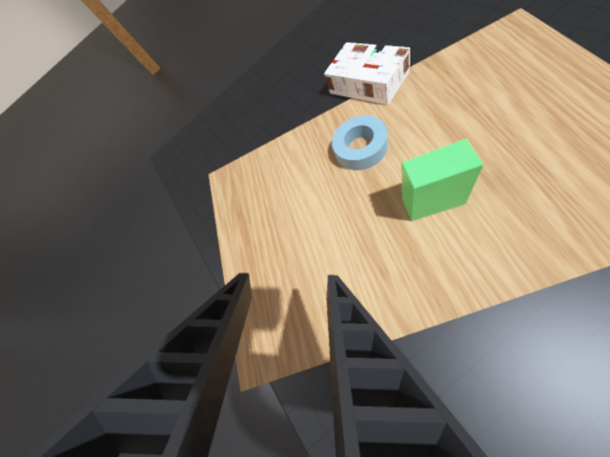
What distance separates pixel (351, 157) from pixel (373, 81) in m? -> 0.094 m
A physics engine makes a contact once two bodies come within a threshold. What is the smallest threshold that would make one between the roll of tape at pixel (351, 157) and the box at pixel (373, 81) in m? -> 0.035 m
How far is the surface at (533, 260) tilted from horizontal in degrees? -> 0°
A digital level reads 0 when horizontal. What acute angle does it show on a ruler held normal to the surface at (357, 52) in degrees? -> 90°
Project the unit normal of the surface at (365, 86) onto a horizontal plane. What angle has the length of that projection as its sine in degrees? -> 90°
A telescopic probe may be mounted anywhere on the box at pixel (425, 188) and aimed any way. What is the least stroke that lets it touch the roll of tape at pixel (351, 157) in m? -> 0.051 m
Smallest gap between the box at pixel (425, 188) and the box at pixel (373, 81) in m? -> 0.124 m
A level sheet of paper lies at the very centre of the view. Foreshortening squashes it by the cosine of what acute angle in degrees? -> 30°
